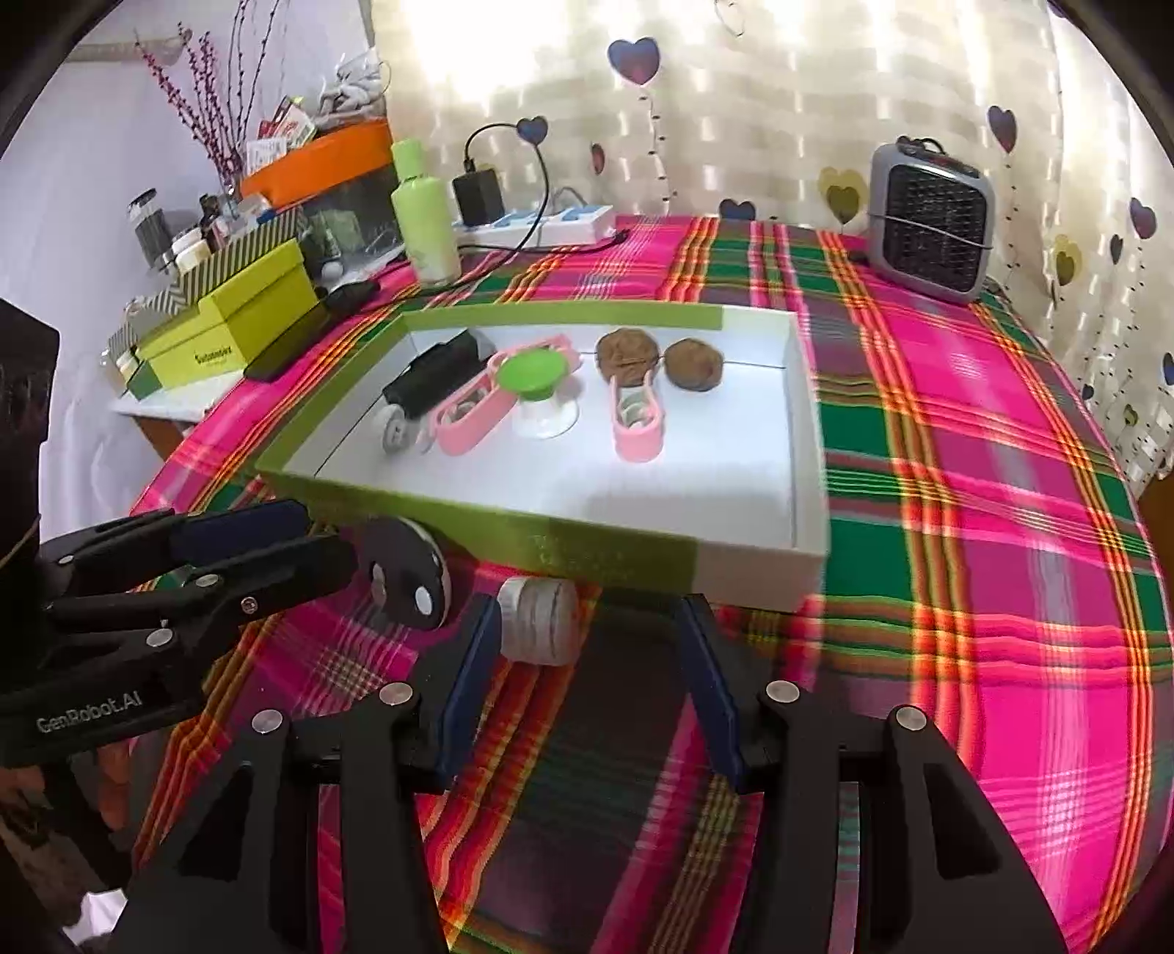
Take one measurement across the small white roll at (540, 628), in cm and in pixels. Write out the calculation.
Real span: about 2.6 cm
Edge pixels: (540, 577), (540, 665)
Span in the image = 665 - 577 = 88 px
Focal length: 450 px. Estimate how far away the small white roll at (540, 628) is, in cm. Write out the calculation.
Distance from the camera = focal length * real span / span in the image = 450 * 2.6 / 88 = 13.3 cm
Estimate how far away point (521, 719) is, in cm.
12.7
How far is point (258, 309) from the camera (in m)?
0.373
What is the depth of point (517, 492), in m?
0.190
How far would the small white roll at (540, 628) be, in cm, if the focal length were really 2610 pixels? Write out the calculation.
Distance from the camera = focal length * real span / span in the image = 2610 * 2.6 / 88 = 77.1 cm
